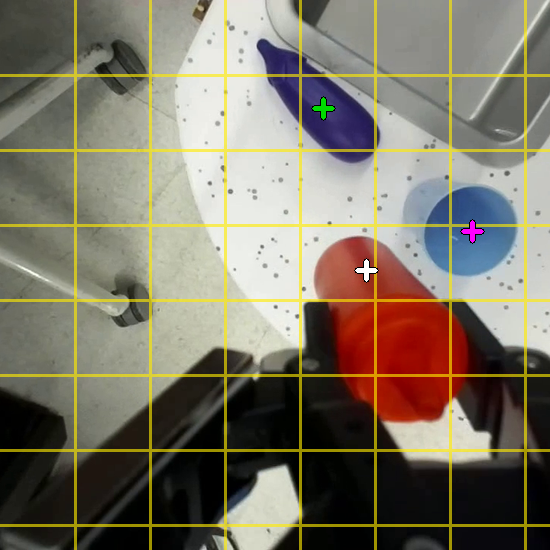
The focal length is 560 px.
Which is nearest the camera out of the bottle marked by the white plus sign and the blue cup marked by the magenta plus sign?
The bottle is the nearer one.
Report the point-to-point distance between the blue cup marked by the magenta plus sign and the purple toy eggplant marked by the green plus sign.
About 10.3 cm apart.
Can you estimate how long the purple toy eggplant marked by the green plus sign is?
It comes to about 8.8 cm.
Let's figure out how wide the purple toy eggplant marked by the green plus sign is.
Probably around 2.8 cm.
